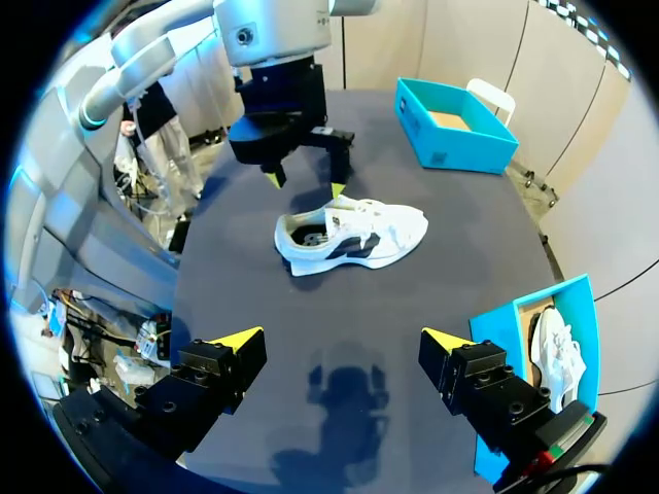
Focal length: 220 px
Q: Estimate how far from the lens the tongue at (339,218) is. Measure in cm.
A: roughly 34.7 centimetres
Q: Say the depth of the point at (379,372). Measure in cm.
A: roughly 33.3 centimetres
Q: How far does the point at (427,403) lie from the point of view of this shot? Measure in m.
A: roughly 0.300 metres
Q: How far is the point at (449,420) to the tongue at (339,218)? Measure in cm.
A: roughly 42.8 centimetres
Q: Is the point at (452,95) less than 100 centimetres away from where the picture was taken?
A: yes
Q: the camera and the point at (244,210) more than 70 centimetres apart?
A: no
